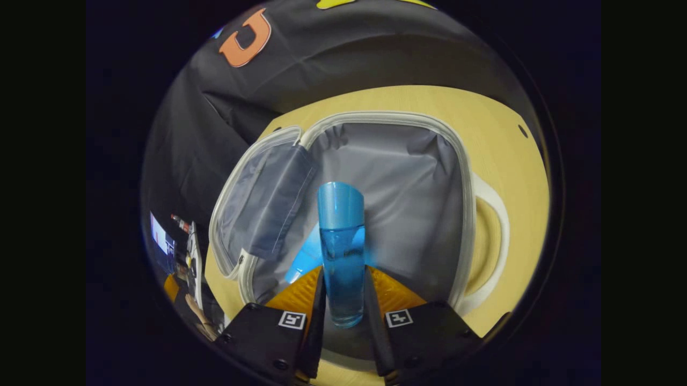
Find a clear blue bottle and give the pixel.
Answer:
(342, 252)

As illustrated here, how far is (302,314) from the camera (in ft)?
0.243

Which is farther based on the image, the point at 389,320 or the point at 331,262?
the point at 331,262

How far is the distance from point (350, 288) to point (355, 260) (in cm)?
2.7

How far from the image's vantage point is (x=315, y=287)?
111mm

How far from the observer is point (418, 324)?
0.060 m

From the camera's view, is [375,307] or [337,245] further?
[337,245]

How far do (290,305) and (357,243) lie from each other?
0.069 meters

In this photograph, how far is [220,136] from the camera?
0.536 metres

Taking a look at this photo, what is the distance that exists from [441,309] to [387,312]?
0.031m

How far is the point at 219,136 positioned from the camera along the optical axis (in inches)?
21.15

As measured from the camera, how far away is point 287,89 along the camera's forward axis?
1.448 feet

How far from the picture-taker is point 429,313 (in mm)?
67

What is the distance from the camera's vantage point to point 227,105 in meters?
0.425

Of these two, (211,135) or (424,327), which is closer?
(424,327)

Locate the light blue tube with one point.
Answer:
(303,257)

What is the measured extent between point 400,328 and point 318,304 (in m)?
0.052

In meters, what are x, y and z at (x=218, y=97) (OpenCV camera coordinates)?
(-0.440, -0.448, 0.377)

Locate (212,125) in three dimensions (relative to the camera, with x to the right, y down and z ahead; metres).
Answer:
(-0.510, -0.374, 0.476)
